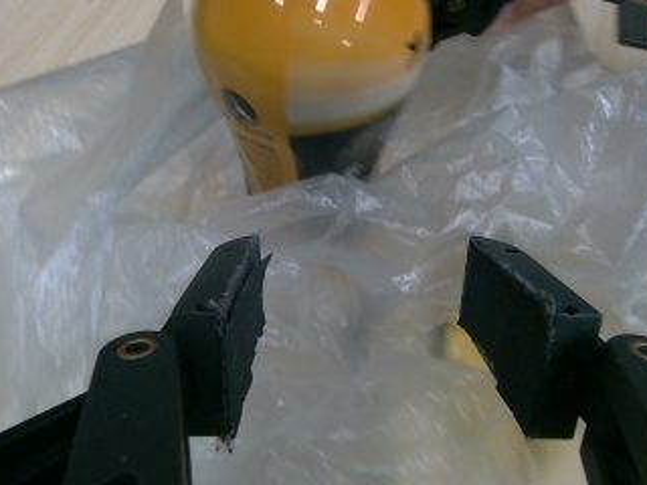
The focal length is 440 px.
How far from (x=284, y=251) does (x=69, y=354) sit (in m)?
0.104

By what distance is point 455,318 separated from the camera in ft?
0.649

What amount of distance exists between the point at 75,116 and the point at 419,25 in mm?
217

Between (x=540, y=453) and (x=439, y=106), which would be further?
(x=439, y=106)

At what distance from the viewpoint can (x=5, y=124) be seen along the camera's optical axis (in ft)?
0.783

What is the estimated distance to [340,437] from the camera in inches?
7.04

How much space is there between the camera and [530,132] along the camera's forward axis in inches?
9.15

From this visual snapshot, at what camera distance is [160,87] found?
0.250 meters

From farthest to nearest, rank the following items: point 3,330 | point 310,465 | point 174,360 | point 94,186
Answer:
point 94,186 → point 3,330 → point 310,465 → point 174,360

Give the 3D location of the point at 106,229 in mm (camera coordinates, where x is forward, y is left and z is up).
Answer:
(215, 106, 6)

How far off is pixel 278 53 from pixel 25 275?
0.594ft

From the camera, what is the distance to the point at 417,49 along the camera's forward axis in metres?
0.104

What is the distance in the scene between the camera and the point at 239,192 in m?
0.224

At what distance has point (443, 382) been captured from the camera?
0.615 ft

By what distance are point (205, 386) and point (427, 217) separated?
161 millimetres

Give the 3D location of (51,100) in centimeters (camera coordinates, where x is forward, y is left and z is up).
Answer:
(25.0, 15.5, 8.1)

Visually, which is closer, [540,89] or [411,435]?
[411,435]

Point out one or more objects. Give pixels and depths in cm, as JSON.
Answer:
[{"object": "plastic bag", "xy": [544, 160], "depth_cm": 22.6}]
